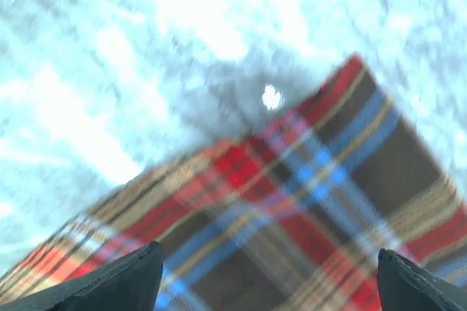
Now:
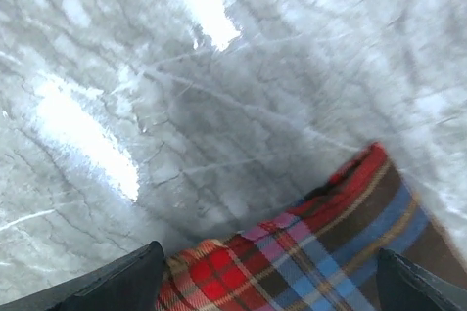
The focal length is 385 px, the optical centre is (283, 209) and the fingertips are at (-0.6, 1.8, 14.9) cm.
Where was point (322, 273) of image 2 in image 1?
[320, 162]
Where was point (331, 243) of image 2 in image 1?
[325, 135]
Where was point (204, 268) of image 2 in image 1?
[222, 163]
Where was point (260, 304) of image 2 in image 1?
[271, 192]
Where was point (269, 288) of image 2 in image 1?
[277, 177]
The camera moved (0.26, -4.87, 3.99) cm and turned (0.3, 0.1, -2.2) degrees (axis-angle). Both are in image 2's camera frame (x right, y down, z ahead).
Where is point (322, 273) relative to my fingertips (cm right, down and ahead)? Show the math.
Match in image 1: (320, 162)
Lens distortion: small
Without the rotation = (320, 162) rotated by (-0.3, -0.1, 2.2) degrees = (321, 165)
Parallax in y = 165 - 273 = -108 px
Pixels from centre = 165 - 209 = -44 px
Depth = (focal length * move down - pixels from centre * move ahead) / parallax = (385 * (-4.87) - (-44) * 3.99) / (-108) = (-1874.95 - (-175.56)) / (-108) = -1699.39 / (-108) = 15.7 cm
Right of the camera = (x - centre x) * depth / focal length = (322 - 283) * 15.7 / 385 = 1.6 cm
Down from the camera = (y - centre y) * depth / focal length = (273 - 209) * 15.7 / 385 = 2.6 cm
From the fingertips = (right, down, depth) - fingertips = (1.6, 2.6, 15.7) - (-0.6, 1.8, 14.9) = (2.2, 0.8, 0.8) cm
Is that point where the fingertips would close? maybe
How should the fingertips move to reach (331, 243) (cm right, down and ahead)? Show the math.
Match in image 1: (325, 135)
Lens distortion: small
Without the rotation = (325, 135) rotated by (-0.3, -0.1, 2.2) degrees = (327, 139)
Parallax in y = 139 - 243 = -104 px
Pixels from centre = 139 - 209 = -70 px
Depth = (focal length * move down - pixels from centre * move ahead) / parallax = (385 * (-4.87) - (-70) * 3.99) / (-104) = (-1874.95 - (-279.3)) / (-104) = -1595.65 / (-104) = 15.3 cm
Right of the camera = (x - centre x) * depth / focal length = (331 - 283) * 15.3 / 385 = 1.9 cm
Down from the camera = (y - centre y) * depth / focal length = (243 - 209) * 15.3 / 385 = 1.4 cm
From the fingertips = (right, down, depth) - fingertips = (1.9, 1.4, 15.3) - (-0.6, 1.8, 14.9) = (2.5, -0.4, 0.4) cm
Is that point where the fingertips would close? maybe
